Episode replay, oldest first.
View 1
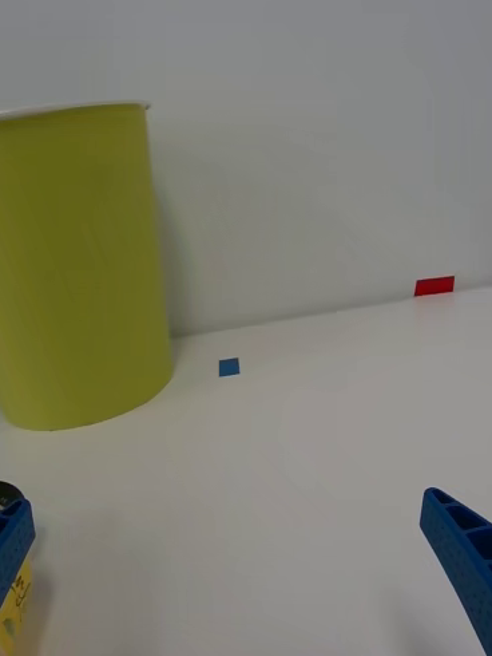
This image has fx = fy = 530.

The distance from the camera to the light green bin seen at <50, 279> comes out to 37.3 cm.
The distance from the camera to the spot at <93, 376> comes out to 40.7 cm.
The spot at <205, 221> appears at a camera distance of 54.3 cm.
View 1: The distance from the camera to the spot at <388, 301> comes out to 59.9 cm.
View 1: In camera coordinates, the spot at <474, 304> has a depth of 55.7 cm.
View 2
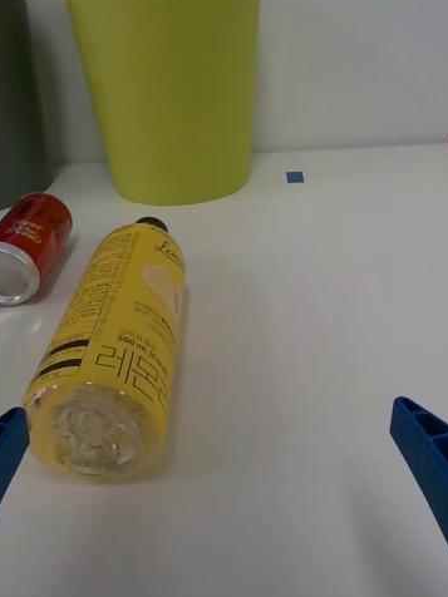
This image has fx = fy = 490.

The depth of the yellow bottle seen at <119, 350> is 21.5 cm.
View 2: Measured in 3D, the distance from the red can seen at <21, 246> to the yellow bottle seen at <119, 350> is 18.1 cm.
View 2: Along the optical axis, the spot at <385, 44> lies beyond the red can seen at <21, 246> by 23.4 cm.
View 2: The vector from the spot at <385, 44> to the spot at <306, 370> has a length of 48.3 cm.
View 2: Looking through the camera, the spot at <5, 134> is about 50.5 cm away.
